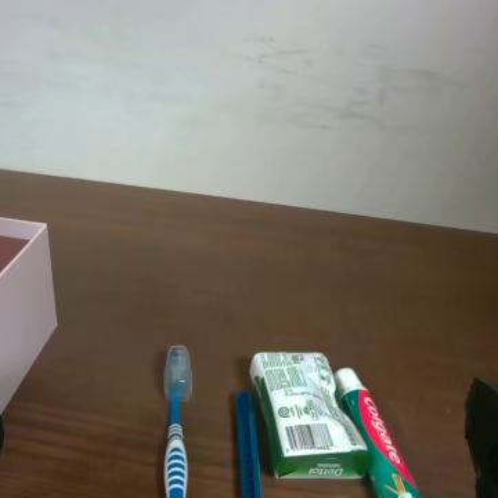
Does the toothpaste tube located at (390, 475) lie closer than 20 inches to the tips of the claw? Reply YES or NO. YES
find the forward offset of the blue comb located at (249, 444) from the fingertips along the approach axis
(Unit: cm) Approx. 12.6 centimetres.
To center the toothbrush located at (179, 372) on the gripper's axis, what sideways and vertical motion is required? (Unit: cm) The gripper should go 2.6 centimetres to the left and 13.2 centimetres down.
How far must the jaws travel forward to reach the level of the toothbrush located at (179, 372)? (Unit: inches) 6.7 inches in the pointing direction.
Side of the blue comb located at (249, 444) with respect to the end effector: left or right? Confirmed: right.
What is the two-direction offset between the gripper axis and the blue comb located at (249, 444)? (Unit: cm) The alignment correction needed for the blue comb located at (249, 444) in the end effector's frame is 2.0 centimetres to the right and 15.1 centimetres down.
